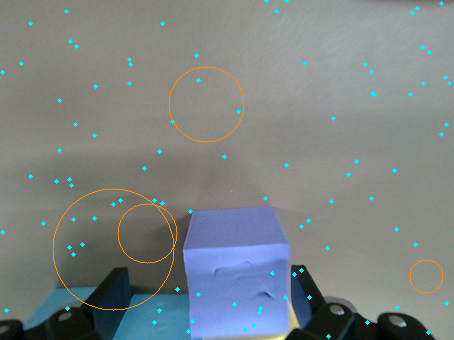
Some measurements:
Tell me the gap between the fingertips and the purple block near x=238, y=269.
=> 2.2 centimeters
